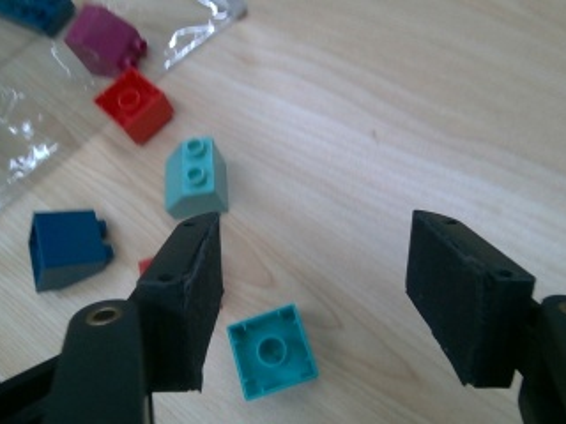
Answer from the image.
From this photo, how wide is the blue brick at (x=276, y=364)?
It measures about 3.2 cm.
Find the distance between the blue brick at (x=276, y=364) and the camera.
I'd estimate 16.4 cm.
